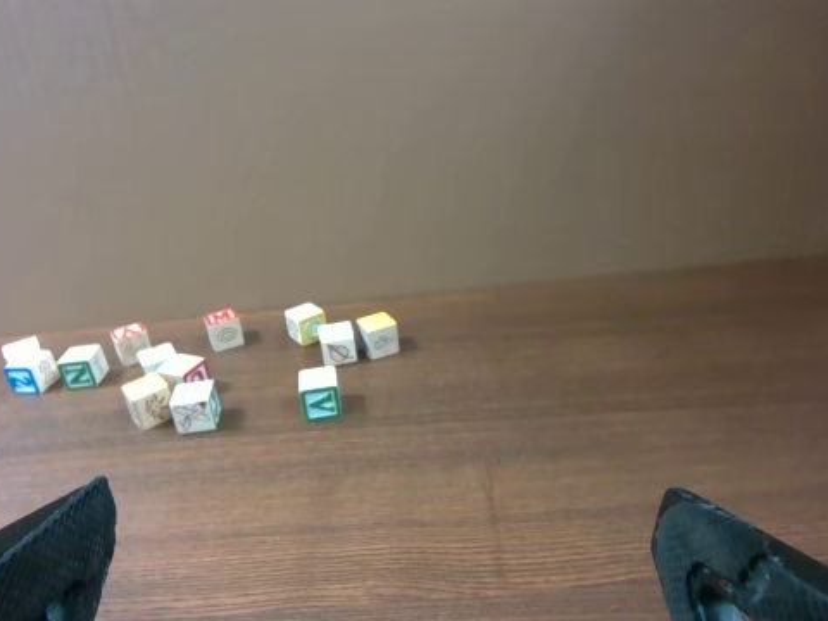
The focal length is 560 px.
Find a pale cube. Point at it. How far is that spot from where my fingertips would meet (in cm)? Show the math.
Where the fingertips would meet: at (383, 514), depth ≈ 9.5 cm
Pale cube: at (195, 402), depth ≈ 43.2 cm
Forward = object depth − fingertip depth = 43.2 − 9.5 = 33.7 cm
Right of the fingertips ≈ -14.6 cm
Down from the fingertips ≈ 3.8 cm
Distance = √(forward² + right² + down²) = √(33.7² + (-14.6)² + 3.8²) = 36.9 cm
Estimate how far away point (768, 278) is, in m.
0.597
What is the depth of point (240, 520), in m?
0.353
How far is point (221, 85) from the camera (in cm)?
54.2
